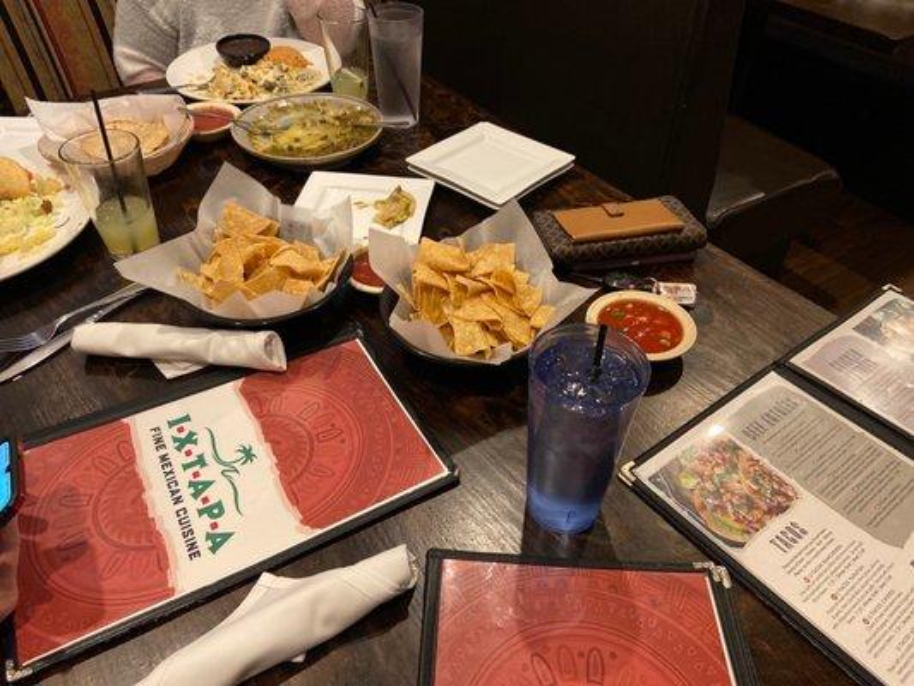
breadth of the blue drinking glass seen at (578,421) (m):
0.082
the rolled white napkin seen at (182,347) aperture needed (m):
0.045
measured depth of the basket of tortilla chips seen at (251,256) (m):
0.991
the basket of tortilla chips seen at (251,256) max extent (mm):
242
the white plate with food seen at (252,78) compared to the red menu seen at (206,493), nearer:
red menu
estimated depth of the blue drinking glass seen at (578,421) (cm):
75.5
